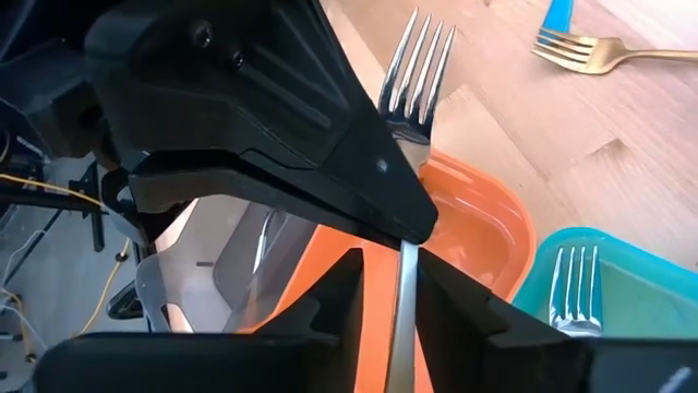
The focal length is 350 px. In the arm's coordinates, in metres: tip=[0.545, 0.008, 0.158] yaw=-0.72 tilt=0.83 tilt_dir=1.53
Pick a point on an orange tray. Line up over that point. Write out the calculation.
Orange tray: at (483, 240)
Where the gripper would land: (501, 278)
Gap right in the image ≈ -0.010 m
Gap up in the image ≈ 0.026 m
Image right, in the arm's axes = (cos(yaw), sin(yaw)) = (cos(-0.72), sin(-0.72)) = (0.752, -0.659)
Image up, in the arm's axes = (-sin(yaw), cos(yaw)) = (0.659, 0.752)
Move = gap right · image right + gap up · image up = -0.010 · (0.752, -0.659) + 0.026 · (0.659, 0.752) = (0.010, 0.026) m
Goal = tip + move = (0.545, 0.008) + (0.010, 0.026) = (0.555, 0.034) m
Distance to move = √(0.010² + 0.026²) = 0.028 m
Lined up to begin with (within 0.02 m)? 0.028 ≥ 0.02, so no
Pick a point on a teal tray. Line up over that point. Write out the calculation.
Teal tray: at (648, 285)
Where the gripper would land: (501, 278)
Gap right in the image ≈ 0.075 m
Gap up in the image ≈ -0.006 m
Image right, in the arm's axes = (cos(yaw), sin(yaw)) = (cos(-0.72), sin(-0.72)) = (0.752, -0.659)
Image up, in the arm's axes = (-sin(yaw), cos(yaw)) = (0.659, 0.752)
Move = gap right · image right + gap up · image up = 0.075 · (0.752, -0.659) + (-0.006) · (0.659, 0.752) = (0.052, -0.054) m
Goal = tip + move = (0.545, 0.008) + (0.052, -0.054) = (0.597, -0.046) m
Distance to move = √(0.052² + (-0.054)²) = 0.075 m
Lined up to begin with (within 0.02 m)? 0.075 ≥ 0.02, so no
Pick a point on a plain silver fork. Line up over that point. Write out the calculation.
Plain silver fork: at (410, 123)
Where the gripper would land: (501, 278)
Gap right in the image ≈ 0.012 m, ignoring height (the point only appears left of the landing spot because of the viewpoint)
Gap up in the image ≈ 0.042 m
Image right, in the arm's axes = (cos(yaw), sin(yaw)) = (cos(-0.72), sin(-0.72)) = (0.752, -0.659)
Image up, in the arm's axes = (-sin(yaw), cos(yaw)) = (0.659, 0.752)
Move = gap right · image right + gap up · image up = 0.012 · (0.752, -0.659) + 0.042 · (0.659, 0.752) = (0.037, 0.024) m
Goal = tip + move = (0.545, 0.008) + (0.037, 0.024) = (0.582, 0.032) m
Distance to move = √(0.037² + 0.024²) = 0.044 m
Lined up to begin with (within 0.02 m)? 0.044 ≥ 0.02, so no
